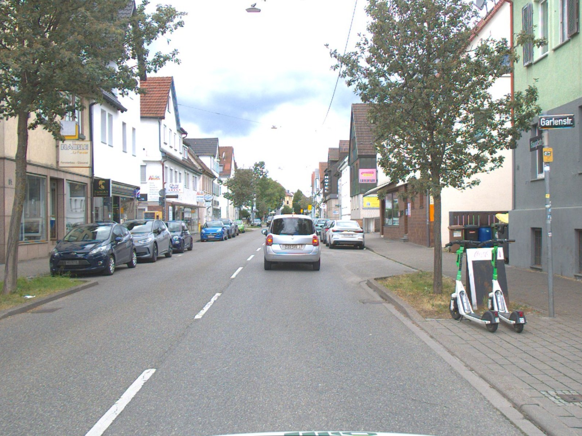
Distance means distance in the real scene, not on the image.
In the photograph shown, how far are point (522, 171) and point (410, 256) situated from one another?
24.8 ft

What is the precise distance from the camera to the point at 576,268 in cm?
1342

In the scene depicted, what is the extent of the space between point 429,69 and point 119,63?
6.13m

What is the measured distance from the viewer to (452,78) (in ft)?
35.6

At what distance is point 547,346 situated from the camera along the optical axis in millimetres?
6998

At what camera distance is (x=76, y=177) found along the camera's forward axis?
2556 cm

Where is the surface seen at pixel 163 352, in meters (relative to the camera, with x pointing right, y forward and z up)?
(-1.48, 6.85, -1.49)

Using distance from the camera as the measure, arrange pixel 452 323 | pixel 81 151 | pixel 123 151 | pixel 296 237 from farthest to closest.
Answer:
1. pixel 123 151
2. pixel 81 151
3. pixel 296 237
4. pixel 452 323

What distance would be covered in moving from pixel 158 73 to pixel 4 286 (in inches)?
227

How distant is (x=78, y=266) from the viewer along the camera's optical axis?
52.9 ft

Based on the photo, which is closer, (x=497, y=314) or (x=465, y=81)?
(x=497, y=314)

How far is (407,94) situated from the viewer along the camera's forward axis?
11811 millimetres

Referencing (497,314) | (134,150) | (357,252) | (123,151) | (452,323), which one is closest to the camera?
(497,314)

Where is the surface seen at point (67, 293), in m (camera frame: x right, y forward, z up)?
(-4.66, 12.33, -1.51)

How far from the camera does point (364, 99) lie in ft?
41.2

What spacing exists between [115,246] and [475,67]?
11.3m

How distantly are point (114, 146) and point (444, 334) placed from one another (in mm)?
25775

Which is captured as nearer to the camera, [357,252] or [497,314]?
[497,314]

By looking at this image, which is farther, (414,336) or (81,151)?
(81,151)

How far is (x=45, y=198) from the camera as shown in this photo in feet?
73.9

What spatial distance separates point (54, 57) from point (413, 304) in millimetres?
8079

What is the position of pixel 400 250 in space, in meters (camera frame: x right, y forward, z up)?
(5.05, 27.06, -1.45)

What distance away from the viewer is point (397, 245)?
30.8 m
